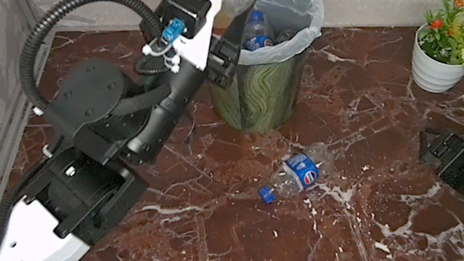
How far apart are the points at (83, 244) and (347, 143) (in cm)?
67.0
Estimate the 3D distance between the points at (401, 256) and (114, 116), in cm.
67.4
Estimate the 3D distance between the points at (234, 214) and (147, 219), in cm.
16.0
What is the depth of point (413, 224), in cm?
92.1
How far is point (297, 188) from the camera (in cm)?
95.8
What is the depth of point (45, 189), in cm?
45.2
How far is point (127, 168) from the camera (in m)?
0.457
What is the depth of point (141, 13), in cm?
39.5
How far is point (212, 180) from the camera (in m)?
0.975
